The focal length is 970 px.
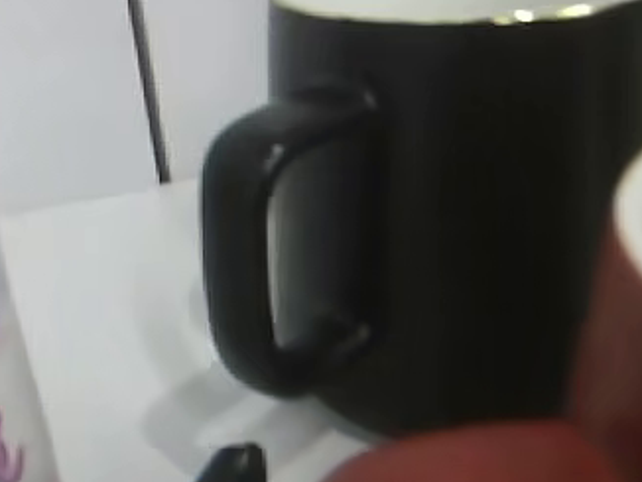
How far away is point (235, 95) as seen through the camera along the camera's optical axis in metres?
0.33

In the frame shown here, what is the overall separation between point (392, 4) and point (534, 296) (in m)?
0.08

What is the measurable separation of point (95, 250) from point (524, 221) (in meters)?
0.16

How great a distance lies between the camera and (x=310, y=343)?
0.17 meters

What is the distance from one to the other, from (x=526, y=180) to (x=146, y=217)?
0.17m

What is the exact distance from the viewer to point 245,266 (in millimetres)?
155

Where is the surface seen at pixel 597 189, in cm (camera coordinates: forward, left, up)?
(16.9, -4.8, 0.9)

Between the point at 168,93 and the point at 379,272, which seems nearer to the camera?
the point at 379,272

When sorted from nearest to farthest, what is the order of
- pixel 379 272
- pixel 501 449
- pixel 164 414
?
pixel 501 449 → pixel 379 272 → pixel 164 414

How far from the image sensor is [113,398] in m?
0.21

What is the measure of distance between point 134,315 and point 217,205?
10.3 centimetres

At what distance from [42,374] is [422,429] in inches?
3.68

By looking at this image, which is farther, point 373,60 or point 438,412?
point 438,412

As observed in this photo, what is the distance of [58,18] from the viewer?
298mm

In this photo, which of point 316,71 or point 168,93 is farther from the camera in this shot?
point 168,93

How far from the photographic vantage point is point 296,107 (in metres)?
0.16

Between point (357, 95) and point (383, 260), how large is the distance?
0.03 m

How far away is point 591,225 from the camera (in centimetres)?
17.1

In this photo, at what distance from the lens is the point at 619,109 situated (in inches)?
6.53

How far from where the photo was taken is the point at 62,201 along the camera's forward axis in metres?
0.32

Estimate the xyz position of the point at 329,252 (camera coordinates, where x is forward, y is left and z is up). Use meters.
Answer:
(0.180, -0.002, -0.002)

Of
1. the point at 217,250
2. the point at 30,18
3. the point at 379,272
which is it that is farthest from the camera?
the point at 30,18

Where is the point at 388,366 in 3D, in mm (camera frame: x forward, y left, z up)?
(182, -13, -24)
